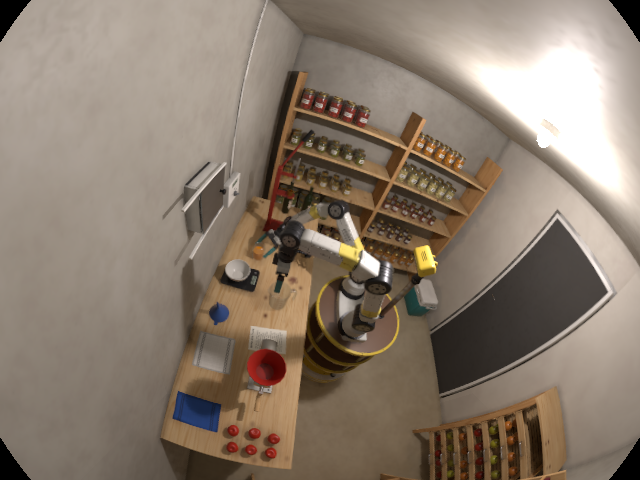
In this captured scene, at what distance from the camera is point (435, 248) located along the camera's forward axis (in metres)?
2.626

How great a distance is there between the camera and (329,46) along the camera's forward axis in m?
1.430

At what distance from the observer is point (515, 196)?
1.642m

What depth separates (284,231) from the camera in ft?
2.366

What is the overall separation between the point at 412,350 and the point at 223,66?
2847 millimetres

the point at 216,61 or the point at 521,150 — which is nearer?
the point at 216,61

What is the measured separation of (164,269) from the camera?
2.076 feet

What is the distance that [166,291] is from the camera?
67.1 cm

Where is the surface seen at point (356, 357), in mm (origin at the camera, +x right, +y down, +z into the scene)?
(242, 778, 1350)

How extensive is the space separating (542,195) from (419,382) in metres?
2.243

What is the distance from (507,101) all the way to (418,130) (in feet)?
3.323

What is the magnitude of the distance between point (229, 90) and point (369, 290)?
93.1 centimetres

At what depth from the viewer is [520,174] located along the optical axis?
1586mm

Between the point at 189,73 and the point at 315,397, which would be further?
the point at 315,397

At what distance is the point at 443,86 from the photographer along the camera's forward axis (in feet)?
4.546

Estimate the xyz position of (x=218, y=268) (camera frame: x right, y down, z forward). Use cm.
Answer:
(-64.1, 18.0, 132.6)

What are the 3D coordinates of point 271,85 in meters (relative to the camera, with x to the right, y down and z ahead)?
(-0.317, -1.009, 1.218)

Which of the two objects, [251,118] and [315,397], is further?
[315,397]

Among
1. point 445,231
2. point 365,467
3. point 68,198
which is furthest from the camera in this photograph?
point 445,231

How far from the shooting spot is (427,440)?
145.5 cm

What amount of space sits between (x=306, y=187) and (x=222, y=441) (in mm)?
2027

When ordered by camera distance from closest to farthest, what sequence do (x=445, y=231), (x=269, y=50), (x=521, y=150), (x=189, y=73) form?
(x=189, y=73), (x=269, y=50), (x=521, y=150), (x=445, y=231)

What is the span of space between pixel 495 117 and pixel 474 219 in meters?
1.301
